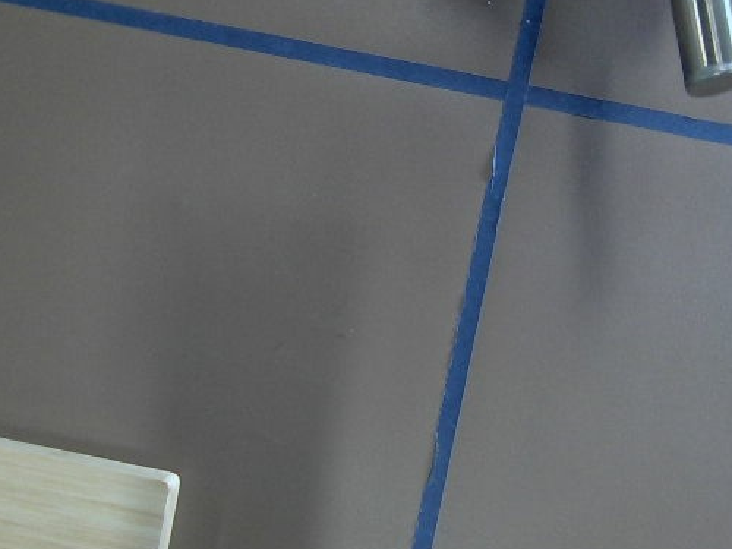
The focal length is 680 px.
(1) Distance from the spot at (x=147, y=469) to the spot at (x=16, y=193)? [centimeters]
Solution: 15.8 cm
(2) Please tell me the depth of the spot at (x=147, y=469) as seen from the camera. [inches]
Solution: 13.7 in
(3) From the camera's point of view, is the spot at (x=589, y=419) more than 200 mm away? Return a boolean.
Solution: true
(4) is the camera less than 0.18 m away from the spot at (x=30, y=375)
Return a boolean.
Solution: false
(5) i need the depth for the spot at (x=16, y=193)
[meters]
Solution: 0.361 m
